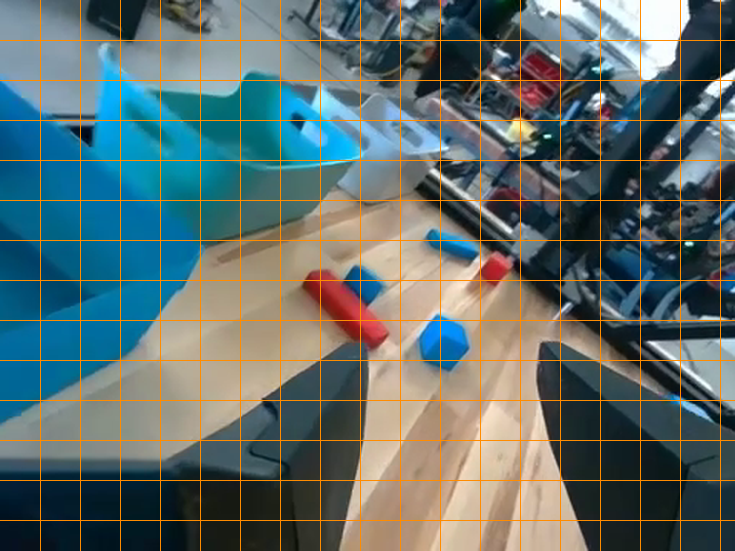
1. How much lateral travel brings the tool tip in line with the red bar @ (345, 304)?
6.5 centimetres left.
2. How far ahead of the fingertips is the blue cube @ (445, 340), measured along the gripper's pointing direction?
26.4 centimetres.
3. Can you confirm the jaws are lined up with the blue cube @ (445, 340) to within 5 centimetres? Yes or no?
No.
